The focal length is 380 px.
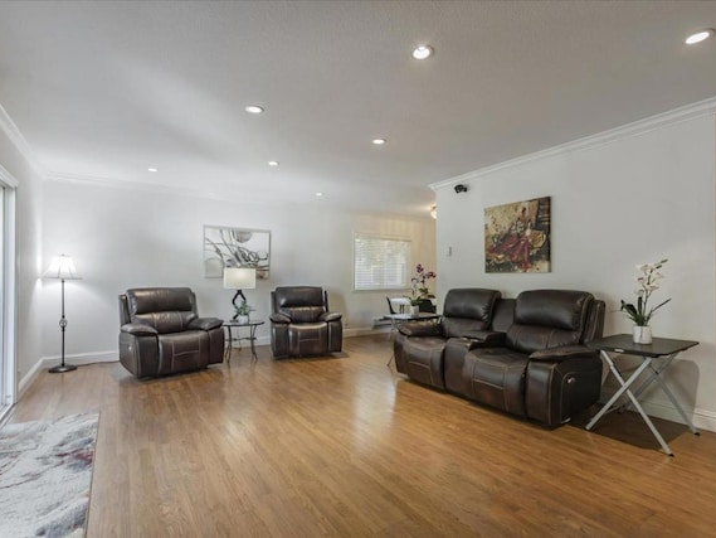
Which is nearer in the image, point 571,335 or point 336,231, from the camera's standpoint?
point 571,335

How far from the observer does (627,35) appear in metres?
2.03

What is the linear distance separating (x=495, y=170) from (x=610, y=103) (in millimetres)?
1669

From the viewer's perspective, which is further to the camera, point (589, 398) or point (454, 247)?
point (454, 247)

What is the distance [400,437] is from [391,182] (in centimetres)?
345

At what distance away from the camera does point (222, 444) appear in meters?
2.66

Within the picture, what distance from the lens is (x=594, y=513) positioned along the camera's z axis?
1.88m

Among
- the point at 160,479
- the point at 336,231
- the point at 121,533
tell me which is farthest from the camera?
the point at 336,231

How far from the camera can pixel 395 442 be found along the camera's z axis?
8.81 feet

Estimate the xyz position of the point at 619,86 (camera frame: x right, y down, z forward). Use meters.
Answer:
(1.78, -1.24, 2.58)

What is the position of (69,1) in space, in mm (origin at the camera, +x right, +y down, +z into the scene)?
(-1338, -1239, 1779)

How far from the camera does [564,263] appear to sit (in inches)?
150

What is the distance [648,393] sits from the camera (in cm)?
317

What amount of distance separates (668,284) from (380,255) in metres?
5.07

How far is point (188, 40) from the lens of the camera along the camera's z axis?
2.07 metres

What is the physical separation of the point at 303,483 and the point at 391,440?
0.79 metres

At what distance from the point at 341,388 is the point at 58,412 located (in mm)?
2489

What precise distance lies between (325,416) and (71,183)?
4.56 metres

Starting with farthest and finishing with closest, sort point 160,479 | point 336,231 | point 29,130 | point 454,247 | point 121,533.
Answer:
point 336,231
point 454,247
point 29,130
point 160,479
point 121,533

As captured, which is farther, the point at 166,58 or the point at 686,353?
the point at 686,353

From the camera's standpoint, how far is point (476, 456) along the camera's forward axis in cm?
248

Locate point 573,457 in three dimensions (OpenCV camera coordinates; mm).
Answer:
(1385, 1214, 2446)

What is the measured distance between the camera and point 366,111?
2.99m
